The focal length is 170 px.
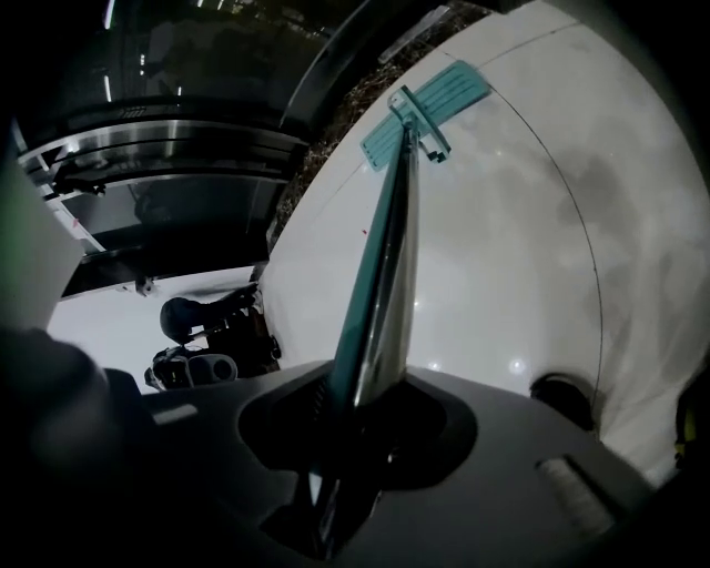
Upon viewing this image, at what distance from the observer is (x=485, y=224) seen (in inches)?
10.94

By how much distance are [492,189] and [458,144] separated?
12.7 cm

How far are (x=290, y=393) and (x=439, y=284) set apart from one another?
37.1 cm

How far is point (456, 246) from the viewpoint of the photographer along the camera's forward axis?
322 mm

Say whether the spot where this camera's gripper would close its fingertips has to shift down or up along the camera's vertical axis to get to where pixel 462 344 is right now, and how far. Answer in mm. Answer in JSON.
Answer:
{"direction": "down", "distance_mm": 87}

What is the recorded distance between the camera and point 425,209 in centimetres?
35.2

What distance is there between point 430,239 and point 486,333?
0.24 m

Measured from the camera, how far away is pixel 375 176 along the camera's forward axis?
427mm

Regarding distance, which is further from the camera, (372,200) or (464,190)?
(372,200)

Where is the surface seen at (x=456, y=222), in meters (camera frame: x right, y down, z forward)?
(0.212, -0.130, 0.313)

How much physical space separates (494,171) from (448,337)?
37.9cm

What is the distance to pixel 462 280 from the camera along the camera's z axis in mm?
325

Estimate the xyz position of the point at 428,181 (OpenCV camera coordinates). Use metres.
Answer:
(0.166, -0.236, 0.333)

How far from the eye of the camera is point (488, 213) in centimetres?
27.0

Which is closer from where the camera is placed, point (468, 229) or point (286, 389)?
point (286, 389)

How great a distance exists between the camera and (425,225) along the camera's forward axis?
360 millimetres

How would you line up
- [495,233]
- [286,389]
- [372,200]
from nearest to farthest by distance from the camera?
1. [286,389]
2. [495,233]
3. [372,200]

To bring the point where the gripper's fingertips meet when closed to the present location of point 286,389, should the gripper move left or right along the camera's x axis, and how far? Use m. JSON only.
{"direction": "left", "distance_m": 0.025}

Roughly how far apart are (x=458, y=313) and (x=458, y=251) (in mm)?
137

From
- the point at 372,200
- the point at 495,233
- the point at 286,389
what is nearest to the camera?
the point at 286,389

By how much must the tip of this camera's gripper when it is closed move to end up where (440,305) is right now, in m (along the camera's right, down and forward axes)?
(0.204, -0.002, 0.259)

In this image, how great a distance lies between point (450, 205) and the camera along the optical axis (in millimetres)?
313

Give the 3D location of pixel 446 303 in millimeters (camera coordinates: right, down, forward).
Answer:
(206, 45, 355)

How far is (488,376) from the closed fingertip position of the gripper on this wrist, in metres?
0.40

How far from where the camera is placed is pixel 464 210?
0.977ft

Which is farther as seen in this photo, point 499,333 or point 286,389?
point 499,333

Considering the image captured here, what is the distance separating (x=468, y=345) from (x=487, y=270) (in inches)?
6.82
